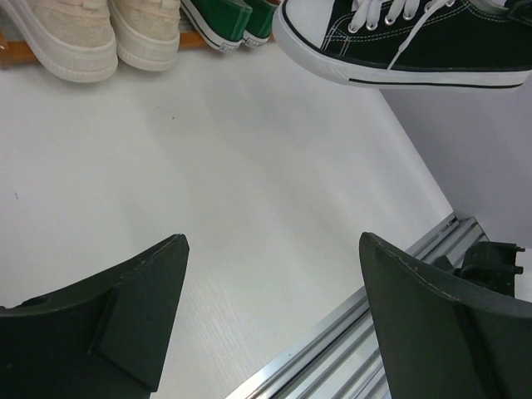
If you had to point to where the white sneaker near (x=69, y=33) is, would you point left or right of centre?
left
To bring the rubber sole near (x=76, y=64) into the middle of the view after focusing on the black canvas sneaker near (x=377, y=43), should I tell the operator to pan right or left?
left
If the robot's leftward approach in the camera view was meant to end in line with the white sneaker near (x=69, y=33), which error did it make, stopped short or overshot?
stopped short
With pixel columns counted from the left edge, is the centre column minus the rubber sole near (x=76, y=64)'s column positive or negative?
positive
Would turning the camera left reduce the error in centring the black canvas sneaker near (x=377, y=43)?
no
